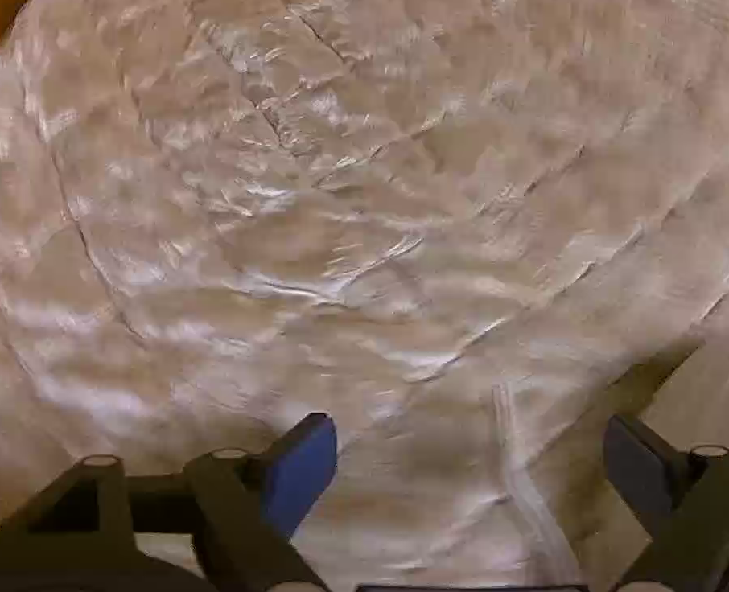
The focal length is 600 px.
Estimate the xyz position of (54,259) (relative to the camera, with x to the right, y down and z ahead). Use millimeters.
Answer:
(-110, -12, 189)

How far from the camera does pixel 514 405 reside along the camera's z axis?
0.186m

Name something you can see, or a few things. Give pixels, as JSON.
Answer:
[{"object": "thin pale lace strand", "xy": [522, 492]}]

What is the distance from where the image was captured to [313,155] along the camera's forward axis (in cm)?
21.7

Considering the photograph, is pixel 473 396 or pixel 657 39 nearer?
pixel 473 396

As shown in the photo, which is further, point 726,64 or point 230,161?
point 726,64

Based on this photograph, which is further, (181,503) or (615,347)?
(615,347)

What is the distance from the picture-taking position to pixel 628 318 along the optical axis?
0.200 m

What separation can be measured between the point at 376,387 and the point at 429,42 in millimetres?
156

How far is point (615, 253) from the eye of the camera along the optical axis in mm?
211

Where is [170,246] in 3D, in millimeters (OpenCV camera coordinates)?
(-67, -16, 198)

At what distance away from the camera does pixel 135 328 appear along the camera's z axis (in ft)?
0.605

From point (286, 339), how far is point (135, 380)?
0.166 ft

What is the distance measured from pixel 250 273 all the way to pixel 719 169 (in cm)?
21.0

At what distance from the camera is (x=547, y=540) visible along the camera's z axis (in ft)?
0.553

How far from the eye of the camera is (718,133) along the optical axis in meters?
0.244

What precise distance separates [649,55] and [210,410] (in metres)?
0.260

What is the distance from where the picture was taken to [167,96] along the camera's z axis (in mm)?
222
